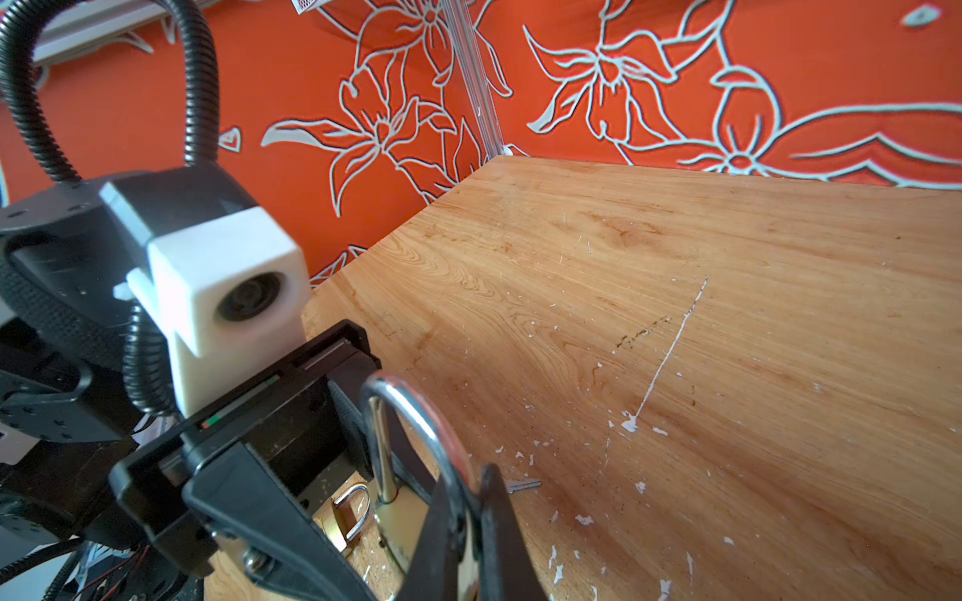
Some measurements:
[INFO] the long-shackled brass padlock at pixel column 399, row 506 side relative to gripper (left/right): left
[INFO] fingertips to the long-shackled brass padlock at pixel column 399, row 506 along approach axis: 19 millimeters
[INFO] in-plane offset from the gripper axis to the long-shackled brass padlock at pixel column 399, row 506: left by 25 millimeters, down by 39 millimeters
